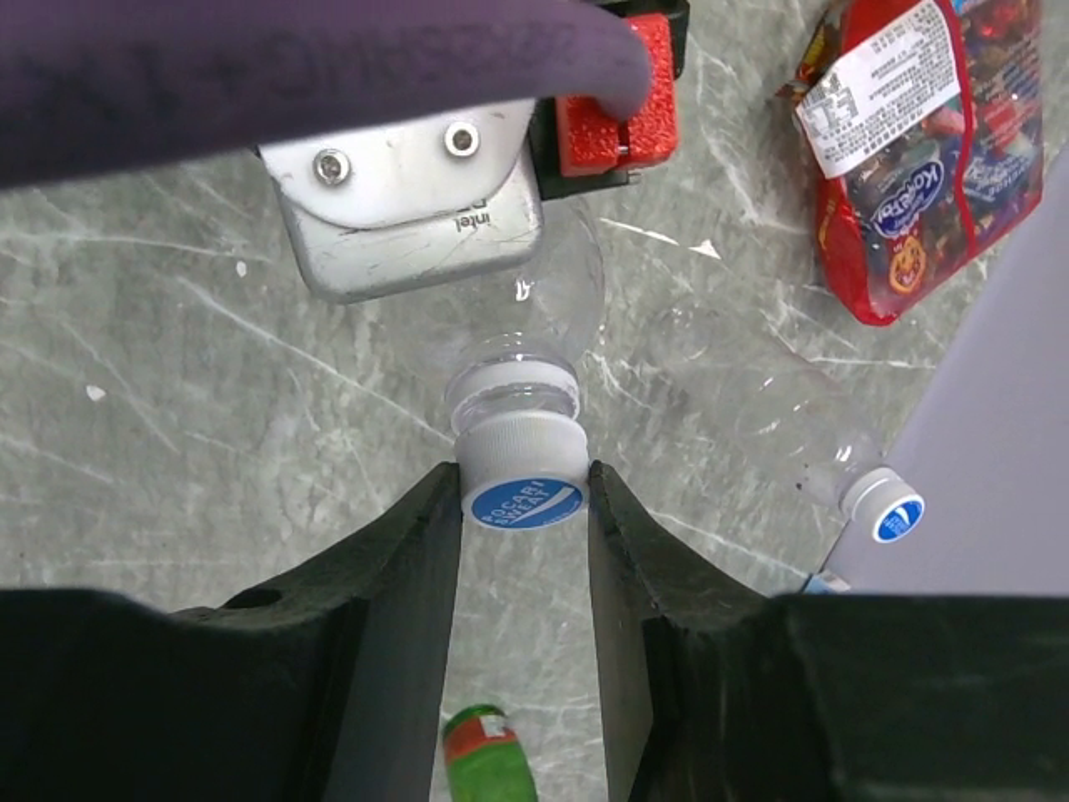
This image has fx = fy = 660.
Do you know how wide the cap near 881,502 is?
0.034 metres.
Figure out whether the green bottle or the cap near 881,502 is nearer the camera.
The cap.
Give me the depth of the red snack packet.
0.385 metres.
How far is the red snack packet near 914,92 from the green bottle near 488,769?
0.567 metres.
